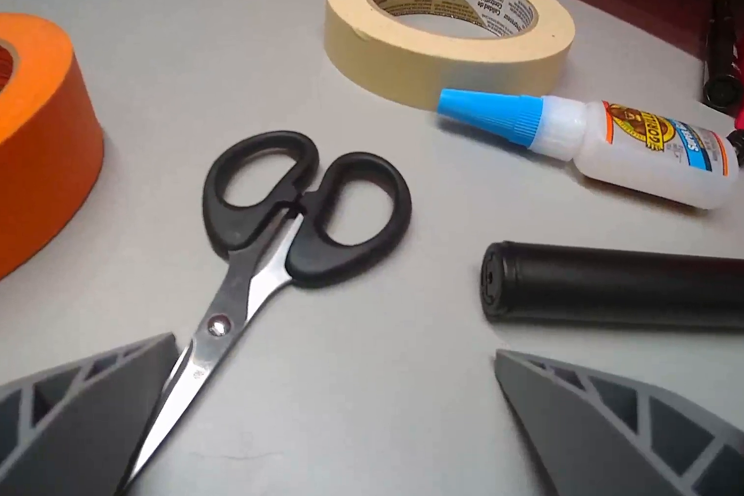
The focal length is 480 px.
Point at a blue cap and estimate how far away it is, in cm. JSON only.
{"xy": [509, 116], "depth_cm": 16.9}
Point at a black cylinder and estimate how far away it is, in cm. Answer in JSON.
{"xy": [531, 281], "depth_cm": 11.6}
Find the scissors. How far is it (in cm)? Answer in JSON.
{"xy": [308, 258], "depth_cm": 13.3}
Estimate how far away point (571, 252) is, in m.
0.123
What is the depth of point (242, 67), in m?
0.210
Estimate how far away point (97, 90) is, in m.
0.194
